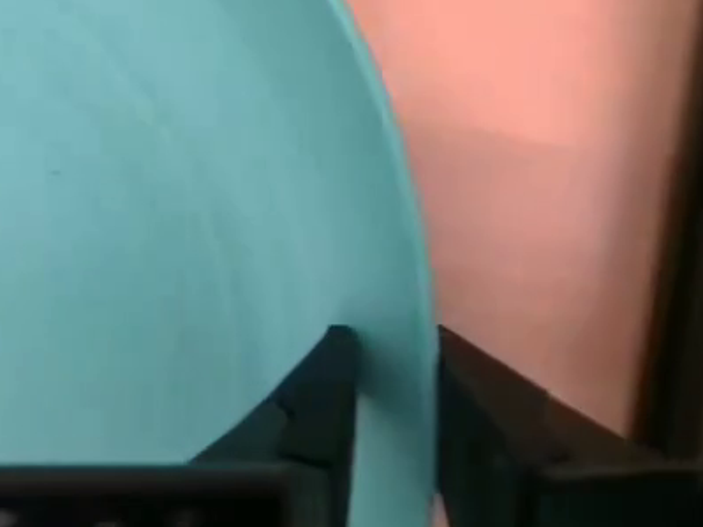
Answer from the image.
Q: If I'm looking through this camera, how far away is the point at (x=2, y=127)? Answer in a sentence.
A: That's 9.8 centimetres.
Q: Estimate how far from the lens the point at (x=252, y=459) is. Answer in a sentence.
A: Its depth is about 6.0 centimetres.
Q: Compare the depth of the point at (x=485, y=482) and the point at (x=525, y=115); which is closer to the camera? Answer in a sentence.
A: The point at (x=485, y=482) is closer.
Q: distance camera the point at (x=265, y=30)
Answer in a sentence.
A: The depth is 9.0 centimetres.
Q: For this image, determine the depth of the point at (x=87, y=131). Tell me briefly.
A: Looks like 9.9 centimetres.
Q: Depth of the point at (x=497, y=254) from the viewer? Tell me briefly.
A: About 11.1 centimetres from the camera.
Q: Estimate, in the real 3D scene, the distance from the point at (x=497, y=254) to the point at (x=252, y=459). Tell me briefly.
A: Approximately 6.7 centimetres.
